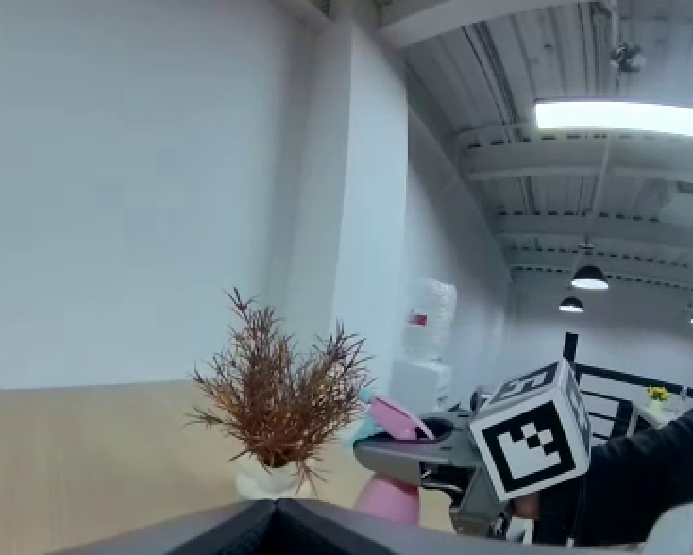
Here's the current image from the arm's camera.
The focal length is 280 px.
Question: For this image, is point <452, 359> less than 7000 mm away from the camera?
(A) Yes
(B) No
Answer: (A) Yes

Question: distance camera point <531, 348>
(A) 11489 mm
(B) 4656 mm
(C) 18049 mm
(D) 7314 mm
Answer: (B) 4656 mm

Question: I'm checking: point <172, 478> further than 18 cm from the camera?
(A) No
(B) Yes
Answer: (B) Yes

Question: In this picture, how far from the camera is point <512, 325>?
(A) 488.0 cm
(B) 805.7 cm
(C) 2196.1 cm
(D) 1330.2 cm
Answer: (A) 488.0 cm

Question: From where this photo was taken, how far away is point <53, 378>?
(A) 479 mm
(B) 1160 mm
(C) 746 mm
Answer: (A) 479 mm

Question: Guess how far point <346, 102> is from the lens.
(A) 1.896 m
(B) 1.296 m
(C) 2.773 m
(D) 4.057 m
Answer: (B) 1.296 m

